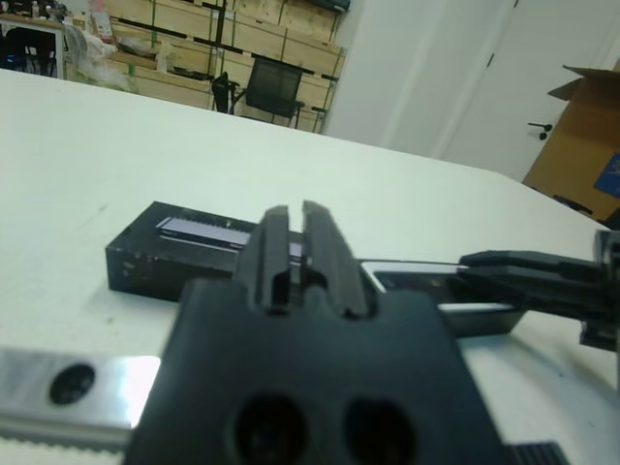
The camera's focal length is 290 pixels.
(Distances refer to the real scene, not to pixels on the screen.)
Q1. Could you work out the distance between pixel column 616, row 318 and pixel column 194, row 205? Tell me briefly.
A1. It comes to 28.0 cm.

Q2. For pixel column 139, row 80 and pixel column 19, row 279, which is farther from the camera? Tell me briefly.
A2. Pixel column 139, row 80 is the farther one.

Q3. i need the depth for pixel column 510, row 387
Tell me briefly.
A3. 14.8 cm or so.

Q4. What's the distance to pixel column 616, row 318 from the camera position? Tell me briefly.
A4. Depth: 15.0 cm.

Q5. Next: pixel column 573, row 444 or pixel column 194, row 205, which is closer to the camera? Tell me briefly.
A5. Pretty sure it's pixel column 573, row 444.

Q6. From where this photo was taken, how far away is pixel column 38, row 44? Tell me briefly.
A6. Somewhere near 220.7 cm.

